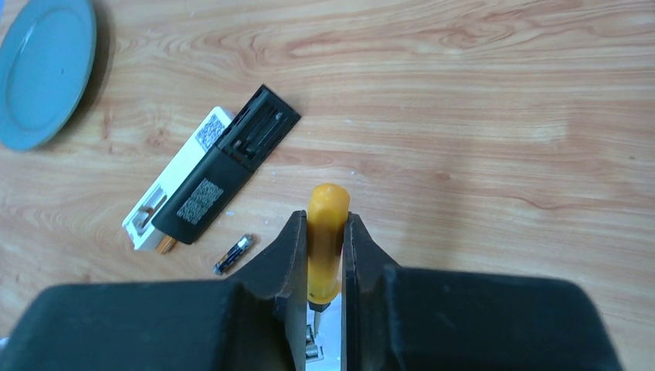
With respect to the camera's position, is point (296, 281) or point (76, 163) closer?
point (296, 281)

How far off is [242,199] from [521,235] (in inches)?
8.19

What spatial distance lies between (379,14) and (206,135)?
0.17 meters

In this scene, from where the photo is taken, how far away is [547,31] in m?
0.21

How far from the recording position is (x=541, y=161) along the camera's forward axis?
0.20 m

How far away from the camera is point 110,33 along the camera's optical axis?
0.40m

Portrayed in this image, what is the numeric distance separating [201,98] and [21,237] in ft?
1.03

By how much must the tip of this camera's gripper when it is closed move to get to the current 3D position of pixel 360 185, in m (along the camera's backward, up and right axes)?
(-0.093, 0.016, 0.032)

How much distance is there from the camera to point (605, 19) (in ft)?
0.64

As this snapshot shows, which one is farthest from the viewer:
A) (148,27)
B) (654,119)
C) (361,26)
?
(148,27)

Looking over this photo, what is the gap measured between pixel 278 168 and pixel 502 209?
0.544ft

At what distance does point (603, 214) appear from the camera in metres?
0.18

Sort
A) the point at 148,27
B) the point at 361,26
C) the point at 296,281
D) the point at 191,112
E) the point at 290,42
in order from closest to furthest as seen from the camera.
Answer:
the point at 296,281 < the point at 361,26 < the point at 290,42 < the point at 191,112 < the point at 148,27

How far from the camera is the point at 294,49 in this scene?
0.932 ft

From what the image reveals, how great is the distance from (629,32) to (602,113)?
0.05 metres

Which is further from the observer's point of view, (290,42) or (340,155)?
(290,42)

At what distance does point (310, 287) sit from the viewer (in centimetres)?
14.3

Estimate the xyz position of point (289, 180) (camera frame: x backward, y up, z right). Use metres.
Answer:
(-0.268, 0.003, -0.028)

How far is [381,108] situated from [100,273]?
1.078ft

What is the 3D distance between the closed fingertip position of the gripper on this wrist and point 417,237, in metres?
0.10

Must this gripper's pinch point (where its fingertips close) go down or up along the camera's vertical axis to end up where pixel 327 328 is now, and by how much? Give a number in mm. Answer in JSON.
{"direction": "down", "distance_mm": 77}

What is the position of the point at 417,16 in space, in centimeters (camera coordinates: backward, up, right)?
(-24.4, 12.4, 6.9)

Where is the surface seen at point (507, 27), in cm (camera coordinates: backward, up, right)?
(-21.8, 10.4, 12.2)

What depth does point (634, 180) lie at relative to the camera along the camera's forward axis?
0.589ft

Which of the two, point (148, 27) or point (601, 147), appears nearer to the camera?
point (601, 147)

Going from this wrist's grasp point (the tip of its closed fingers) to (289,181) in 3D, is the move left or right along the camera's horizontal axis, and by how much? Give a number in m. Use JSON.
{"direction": "left", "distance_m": 0.022}

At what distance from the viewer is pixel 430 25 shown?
23.9 centimetres
